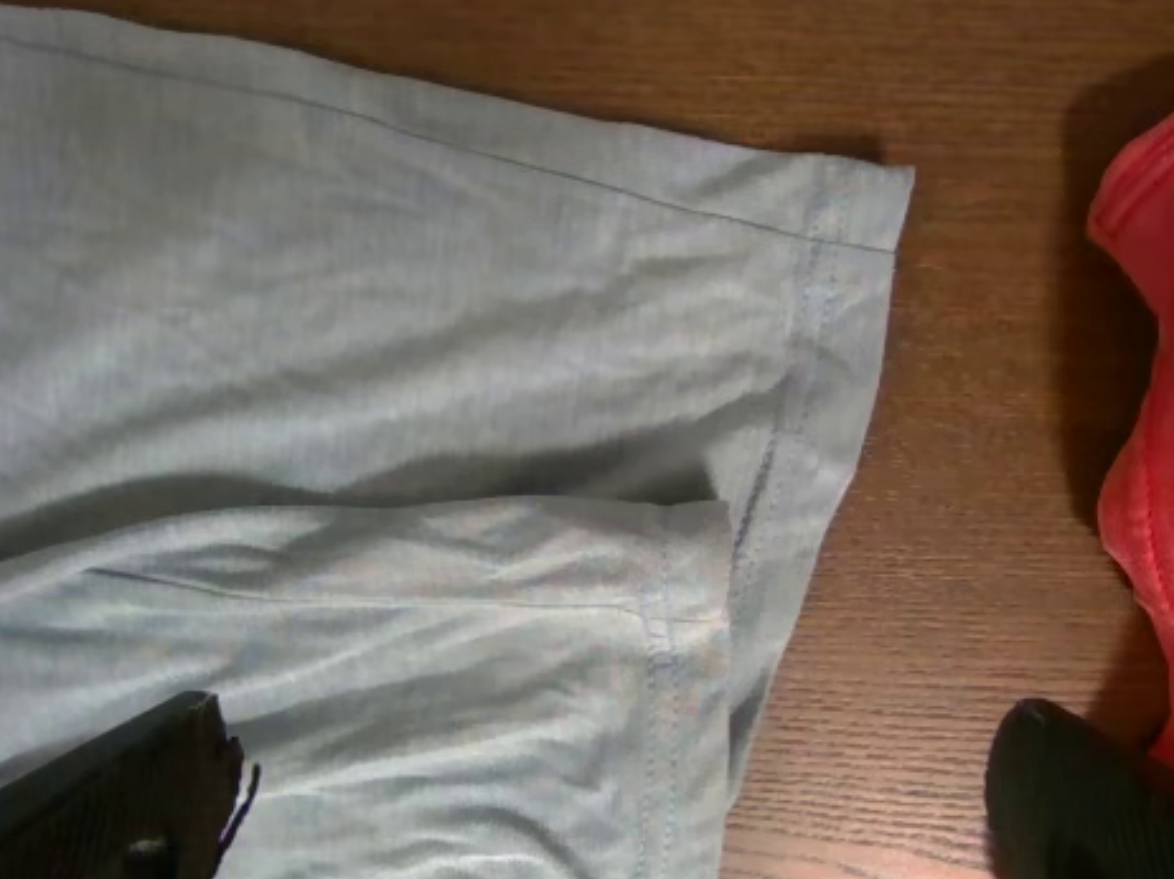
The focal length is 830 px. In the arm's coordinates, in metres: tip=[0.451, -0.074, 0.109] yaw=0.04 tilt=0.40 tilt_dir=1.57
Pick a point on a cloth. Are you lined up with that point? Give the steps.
Cloth: at (344, 372)
Going straight down, the gripper lands at: (605, 566)
Gap right in the picture ≈ -0.066 m
Gap up in the picture ≈ 0.048 m
Picture right, in the arm's axes = (cos(yaw), sin(yaw)) = (cos(0.04), sin(0.04)) = (0.999, 0.040)
Picture up, in the arm's axes = (-sin(yaw), cos(yaw)) = (-0.040, 0.999)
Move = gap right * picture right + gap up * picture up = -0.066 * (0.999, 0.040) + 0.048 * (-0.040, 0.999) = (-0.068, 0.045) m
Goal = tip + move = (0.451, -0.074) + (-0.068, 0.045) = (0.383, -0.029) m
Distance to move = sqrt((-0.068)^2 + 0.045^2) = 0.082 m
Lined up (within 0.02 m)? 0.082 >= 0.02, so no
